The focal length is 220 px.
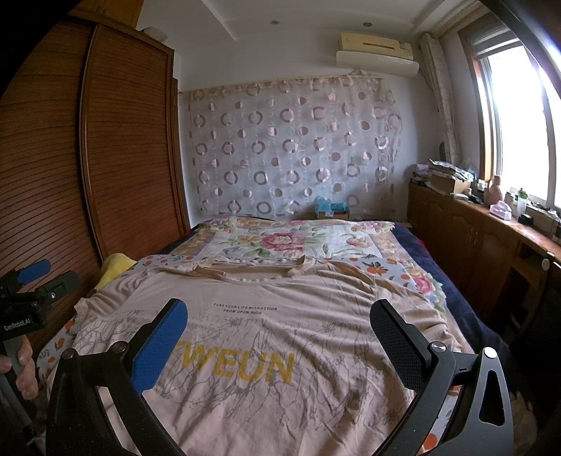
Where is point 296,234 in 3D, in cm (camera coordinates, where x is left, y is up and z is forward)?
(-10.1, 3.1, 133.4)

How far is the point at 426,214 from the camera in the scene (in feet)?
5.22

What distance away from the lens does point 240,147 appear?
6.557 feet

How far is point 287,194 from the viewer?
6.972 feet

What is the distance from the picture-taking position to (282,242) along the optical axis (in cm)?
123.2

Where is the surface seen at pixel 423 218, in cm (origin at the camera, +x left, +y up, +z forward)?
(-130.8, 18.7, 165.9)

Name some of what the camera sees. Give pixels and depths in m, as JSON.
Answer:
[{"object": "beige T-shirt", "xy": [280, 326], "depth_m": 0.290}]

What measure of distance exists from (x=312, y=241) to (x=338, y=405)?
42.03 inches

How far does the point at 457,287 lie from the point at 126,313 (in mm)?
1730

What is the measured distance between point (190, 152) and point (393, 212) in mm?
2248

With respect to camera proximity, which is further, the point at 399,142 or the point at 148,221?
the point at 399,142

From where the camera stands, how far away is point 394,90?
1.56 meters

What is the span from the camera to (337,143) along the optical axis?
1.87m

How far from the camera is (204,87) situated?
1791mm

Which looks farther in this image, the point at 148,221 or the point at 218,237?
the point at 218,237

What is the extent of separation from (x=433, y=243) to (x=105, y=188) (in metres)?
2.22

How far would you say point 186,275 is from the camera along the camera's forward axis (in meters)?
0.43

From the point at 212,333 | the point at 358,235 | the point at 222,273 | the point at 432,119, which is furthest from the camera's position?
the point at 432,119
